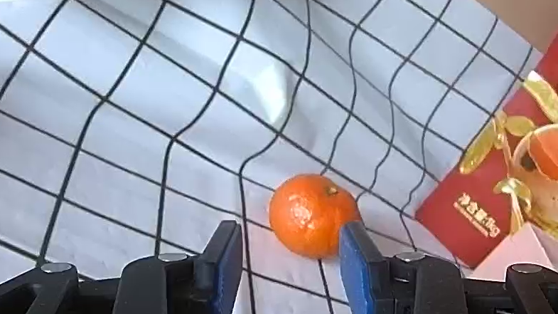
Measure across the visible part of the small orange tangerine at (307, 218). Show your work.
Actual size ~ 4.3 cm
Endpoints: (286, 249), (333, 182)
Size in the image = sqrt((333 - 286)**2 + (249 - 182)**2) = 82 px
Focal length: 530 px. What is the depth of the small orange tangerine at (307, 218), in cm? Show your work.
Distance from the camera = focal length * actual size / size in the image = 530 * 4.3 / 82 = 27.8 cm
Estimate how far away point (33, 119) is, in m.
0.24
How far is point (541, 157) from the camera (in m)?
0.36
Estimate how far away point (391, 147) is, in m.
0.38
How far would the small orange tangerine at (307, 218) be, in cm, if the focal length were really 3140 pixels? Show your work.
Distance from the camera = focal length * actual size / size in the image = 3140 * 4.3 / 82 = 164.7 cm
